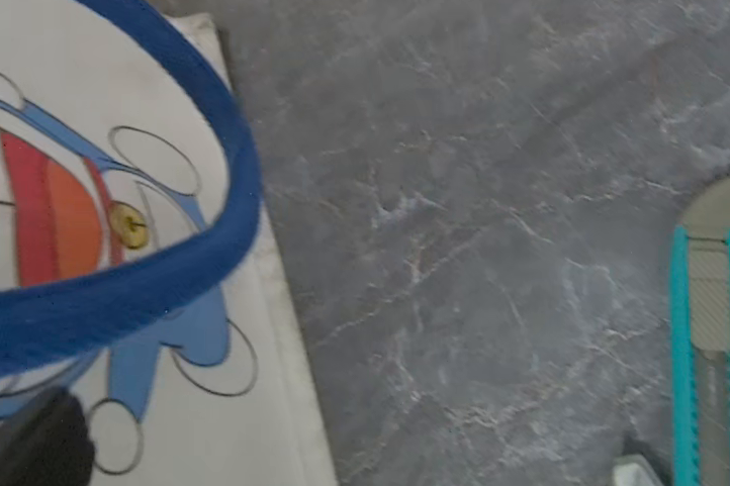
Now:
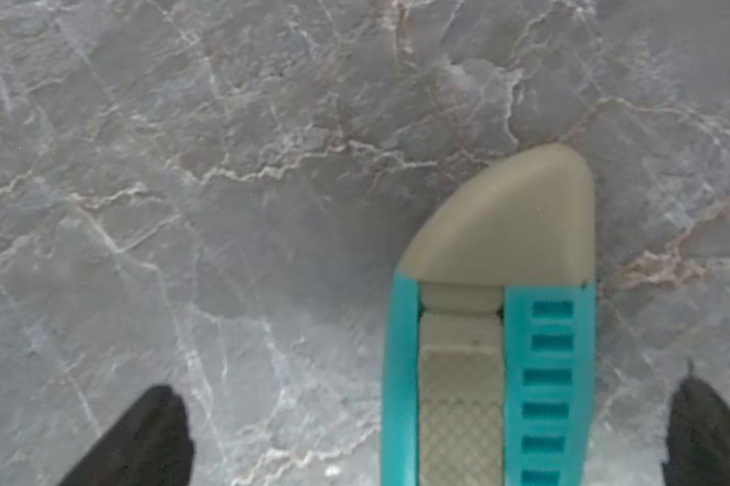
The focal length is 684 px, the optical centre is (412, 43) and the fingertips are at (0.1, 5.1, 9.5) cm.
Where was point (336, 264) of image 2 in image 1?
[641, 238]
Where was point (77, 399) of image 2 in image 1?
[510, 305]
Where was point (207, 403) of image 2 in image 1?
[576, 307]
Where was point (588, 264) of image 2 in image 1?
out of view
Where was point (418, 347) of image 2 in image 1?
[686, 260]
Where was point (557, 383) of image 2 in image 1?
out of view
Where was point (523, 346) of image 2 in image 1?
out of view
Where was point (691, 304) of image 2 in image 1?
out of view
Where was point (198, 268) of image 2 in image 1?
[571, 241]
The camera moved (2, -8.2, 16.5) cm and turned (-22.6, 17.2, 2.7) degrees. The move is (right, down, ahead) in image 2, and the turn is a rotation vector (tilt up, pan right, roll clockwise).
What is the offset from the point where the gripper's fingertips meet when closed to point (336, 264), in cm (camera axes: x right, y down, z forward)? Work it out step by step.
Same point in image 1: (641, 238)
Lens distortion: small
With the camera's turn undone = (641, 238) rotated by (22.6, -17.2, -2.7) degrees = (424, -47)
Shift in y = -47 − 264 = -311 px
Pixels from centre = -47 − 43 = -90 px
Depth = (focal length × move down − pixels from centre × move ahead) / shift = (684 × (-8.2) − (-90) × 16.5) / (-311) = (-5608.8 − (-1485)) / (-311) = -4123.8 / (-311) = 13.3 cm
Right of the camera ≈ -1.5 cm
Down from the camera ≈ 4.0 cm
From the fingertips = (right, down, depth) − fingertips = (-1.5, 4.0, 13.3) − (0.1, 5.1, 9.5) = (-1.6, -1.1, 3.8) cm
Would the fingertips close on that exact spot? no
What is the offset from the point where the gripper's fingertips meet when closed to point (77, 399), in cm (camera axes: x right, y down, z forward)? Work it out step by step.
Same point in image 1: (510, 305)
Lens distortion: small
With the camera's turn undone = (510, 305) rotated by (22.6, -17.2, -2.7) degrees = (306, 22)
Shift in y = 22 − 399 = -377 px
Pixels from centre = 22 − 43 = -21 px
Depth = (focal length × move down − pixels from centre × move ahead) / shift = (684 × (-8.2) − (-21) × 16.5) / (-377) = (-5608.8 − (-346.5)) / (-377) = -5262.3 / (-377) = 14.0 cm
Right of the camera ≈ -6.9 cm
Down from the camera ≈ 6.8 cm
From the fingertips = (right, down, depth) − fingertips = (-6.9, 6.8, 14.0) − (0.1, 5.1, 9.5) = (-7.0, 1.7, 4.5) cm
Would the fingertips close on that exact spot? no
